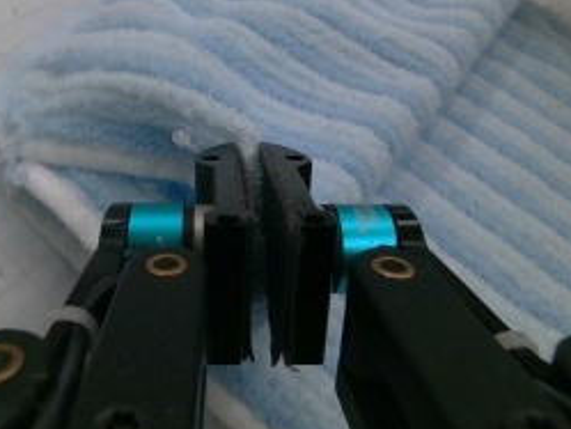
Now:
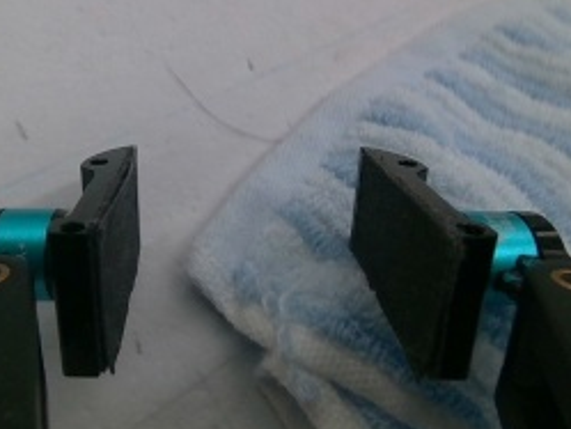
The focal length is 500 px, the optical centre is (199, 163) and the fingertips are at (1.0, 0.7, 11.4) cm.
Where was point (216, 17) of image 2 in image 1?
out of view
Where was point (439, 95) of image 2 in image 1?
[162, 3]
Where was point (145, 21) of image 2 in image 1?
out of view
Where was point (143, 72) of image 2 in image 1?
out of view
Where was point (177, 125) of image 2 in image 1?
out of view
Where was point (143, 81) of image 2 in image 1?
out of view
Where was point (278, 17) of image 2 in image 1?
out of view
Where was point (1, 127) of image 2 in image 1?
out of view
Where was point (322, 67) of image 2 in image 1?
[75, 5]
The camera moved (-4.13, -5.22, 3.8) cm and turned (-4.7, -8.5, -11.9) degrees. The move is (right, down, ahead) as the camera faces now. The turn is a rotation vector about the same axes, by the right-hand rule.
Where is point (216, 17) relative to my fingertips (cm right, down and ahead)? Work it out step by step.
Match in image 1: out of view, so can't triangulate
Depth ≈ 15.2 cm
Right of the camera = (x - centre x) · depth / focal length = (216 - 199) · 15.2 / 500 = 0.5 cm
Down from the camera = (y - centre y) · depth / focal length = (17 - 163) · 15.2 / 500 = -4.4 cm
From the fingertips = (right, down, depth) - fingertips = (0.5, -4.4, 15.2) - (1.0, 0.7, 11.4) = (-0.5, -5.1, 3.8) cm
Between the fingers? no
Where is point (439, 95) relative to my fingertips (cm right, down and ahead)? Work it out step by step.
Match in image 1: (162, 3)
Lens distortion: small
Without the rotation = (162, 3) rotated by (4.7, 8.5, 11.9) degrees = (275, -41)
Parallax in x = 275 - 439 = -164 px
Pixels from centre = 275 - 199 = 76 px
Depth = (focal length · move right - pixels from centre · move ahead) / parallax = (500 · (-4.13) - 76 · 3.8) / (-164) = (-2065 - 288.8) / (-164) = -2353.8 / (-164) = 14.4 cm
Right of the camera = (x - centre x) · depth / focal length = (439 - 199) · 14.4 / 500 = 6.9 cm
Down from the camera = (y - centre y) · depth / focal length = (95 - 163) · 14.4 / 500 = -2.0 cm
From the fingertips = (right, down, depth) - fingertips = (6.9, -2.0, 14.4) - (1.0, 0.7, 11.4) = (5.9, -2.7, 3.0) cm
Between the fingers? no
